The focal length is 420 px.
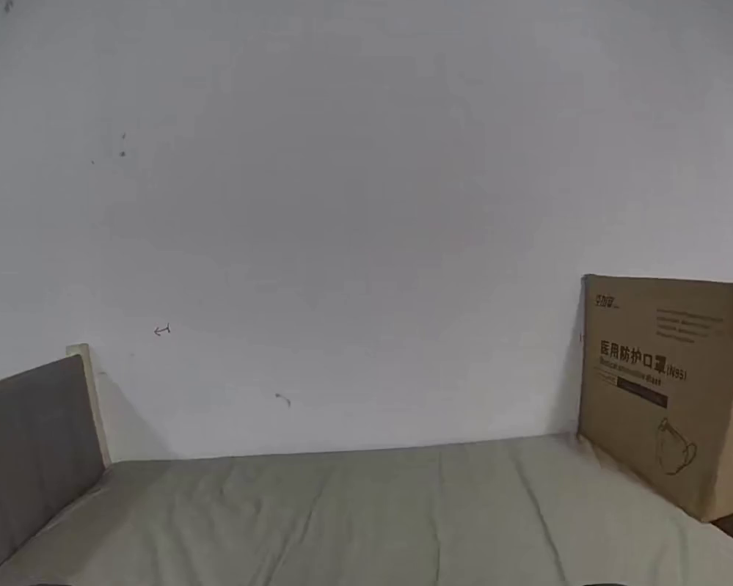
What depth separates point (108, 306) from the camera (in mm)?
1068

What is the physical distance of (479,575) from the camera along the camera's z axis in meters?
0.545

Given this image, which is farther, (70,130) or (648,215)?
(648,215)

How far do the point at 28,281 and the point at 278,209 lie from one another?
0.825 meters

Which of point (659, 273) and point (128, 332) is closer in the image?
point (128, 332)

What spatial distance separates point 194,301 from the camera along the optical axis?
1.095 meters

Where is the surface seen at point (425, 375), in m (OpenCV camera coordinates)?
(0.170, 0.228, 1.161)

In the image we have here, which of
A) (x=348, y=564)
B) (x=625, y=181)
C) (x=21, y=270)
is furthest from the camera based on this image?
(x=625, y=181)

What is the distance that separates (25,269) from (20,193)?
10.12 inches

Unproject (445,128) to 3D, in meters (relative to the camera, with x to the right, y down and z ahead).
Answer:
(0.228, -0.478, 1.153)

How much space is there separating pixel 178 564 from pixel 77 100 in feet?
4.406

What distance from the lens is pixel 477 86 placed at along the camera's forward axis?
115.8 cm

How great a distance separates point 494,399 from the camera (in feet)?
3.878

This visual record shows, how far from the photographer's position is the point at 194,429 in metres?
1.095

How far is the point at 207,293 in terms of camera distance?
109.8 centimetres

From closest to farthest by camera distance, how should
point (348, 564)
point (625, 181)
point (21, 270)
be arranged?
point (348, 564) < point (21, 270) < point (625, 181)

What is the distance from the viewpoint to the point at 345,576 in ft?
1.831

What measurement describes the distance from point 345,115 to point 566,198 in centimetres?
68.4

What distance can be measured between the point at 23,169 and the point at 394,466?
57.70 inches

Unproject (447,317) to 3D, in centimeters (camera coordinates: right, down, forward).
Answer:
(22.6, 6.5, 116.4)

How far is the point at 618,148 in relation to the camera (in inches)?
47.37

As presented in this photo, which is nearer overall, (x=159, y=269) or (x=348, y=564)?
(x=348, y=564)

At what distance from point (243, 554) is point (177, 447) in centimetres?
58.6
